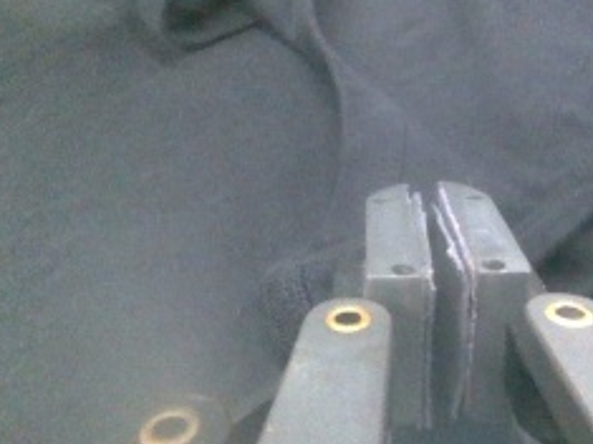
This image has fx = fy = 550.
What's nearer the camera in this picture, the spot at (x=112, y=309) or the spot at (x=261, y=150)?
the spot at (x=112, y=309)

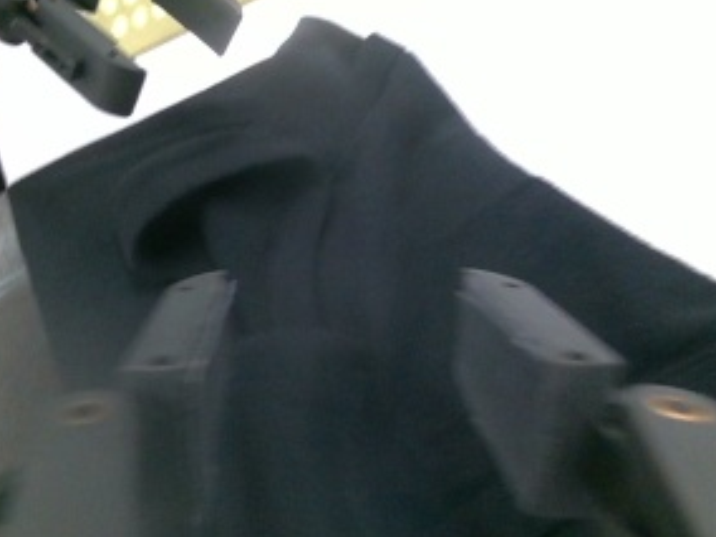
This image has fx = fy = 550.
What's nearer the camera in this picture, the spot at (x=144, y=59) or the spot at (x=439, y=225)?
the spot at (x=439, y=225)

